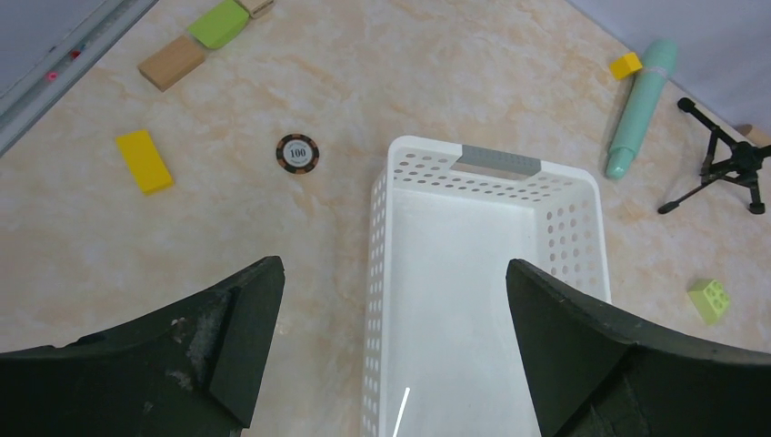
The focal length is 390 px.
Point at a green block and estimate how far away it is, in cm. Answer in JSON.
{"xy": [707, 295], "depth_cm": 47.1}
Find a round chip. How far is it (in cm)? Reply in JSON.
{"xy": [295, 149], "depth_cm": 36.9}
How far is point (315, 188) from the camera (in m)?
0.368
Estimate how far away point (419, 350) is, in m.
0.360
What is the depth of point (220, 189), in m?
0.340
